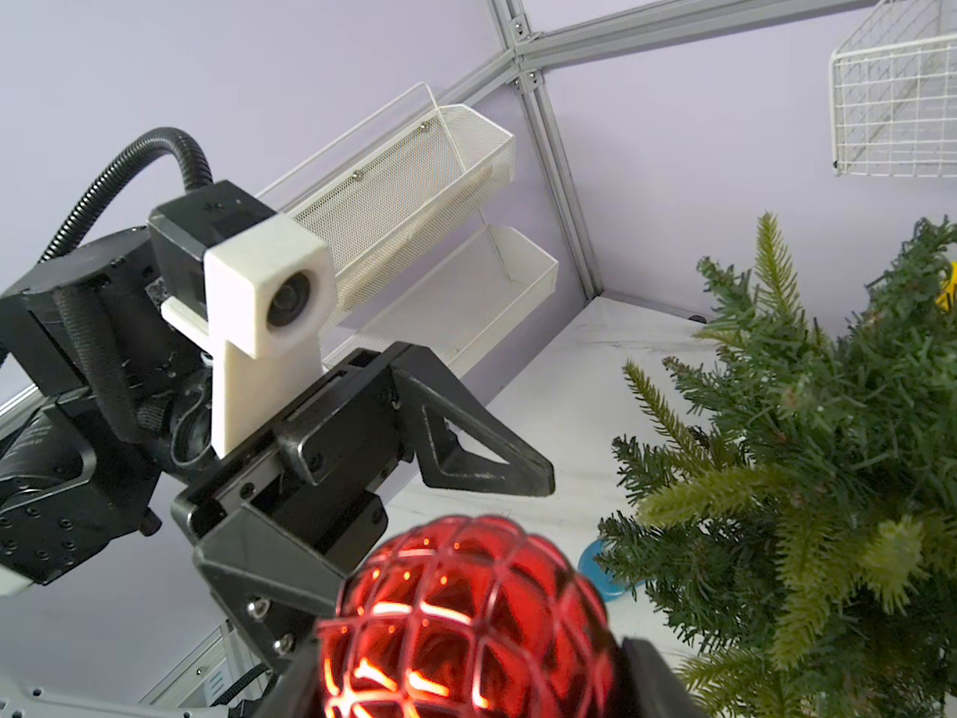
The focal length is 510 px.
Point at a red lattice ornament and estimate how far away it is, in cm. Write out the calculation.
Position in the image: (467, 648)
Edge pixels: (320, 683), (615, 680)
Apparent span = sqrt((615 - 320)^2 + (683 - 680)^2) = 295 px
Real span ≈ 4.6 cm
Distance from the camera = focal length * real span / apparent span = 510 * 4.6 / 295 = 8.0 cm
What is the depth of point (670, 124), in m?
0.647
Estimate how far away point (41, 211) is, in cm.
51.5
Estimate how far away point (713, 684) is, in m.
0.271
